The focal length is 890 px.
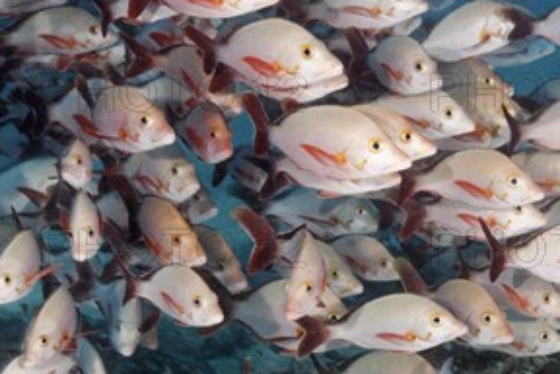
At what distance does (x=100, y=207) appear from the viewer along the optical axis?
488cm

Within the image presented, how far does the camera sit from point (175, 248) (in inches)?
179

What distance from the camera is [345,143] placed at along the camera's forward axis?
409 cm

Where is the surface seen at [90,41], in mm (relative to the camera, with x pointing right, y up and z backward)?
(-1050, 802, -4844)

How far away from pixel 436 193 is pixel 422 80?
60 cm

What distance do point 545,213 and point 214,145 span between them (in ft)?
6.11

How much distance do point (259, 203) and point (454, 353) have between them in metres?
2.09

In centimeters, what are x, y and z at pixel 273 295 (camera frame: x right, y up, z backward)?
(-4, -56, -467)

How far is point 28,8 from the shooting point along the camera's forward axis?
495 cm

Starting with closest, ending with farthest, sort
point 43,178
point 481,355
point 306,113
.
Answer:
point 306,113
point 43,178
point 481,355

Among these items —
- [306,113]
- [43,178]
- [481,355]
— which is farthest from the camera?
[481,355]

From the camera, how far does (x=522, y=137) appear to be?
16.1ft

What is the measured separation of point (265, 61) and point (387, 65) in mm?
820

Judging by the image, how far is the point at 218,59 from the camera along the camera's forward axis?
172 inches

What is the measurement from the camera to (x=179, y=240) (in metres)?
4.55

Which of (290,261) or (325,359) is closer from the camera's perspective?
(290,261)

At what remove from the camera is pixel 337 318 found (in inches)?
181

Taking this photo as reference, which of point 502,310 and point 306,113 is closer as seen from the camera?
point 306,113

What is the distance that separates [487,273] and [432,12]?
8.77ft

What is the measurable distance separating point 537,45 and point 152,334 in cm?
334

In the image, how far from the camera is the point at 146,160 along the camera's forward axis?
16.3ft

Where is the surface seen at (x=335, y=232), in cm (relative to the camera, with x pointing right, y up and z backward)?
(34, -28, -562)
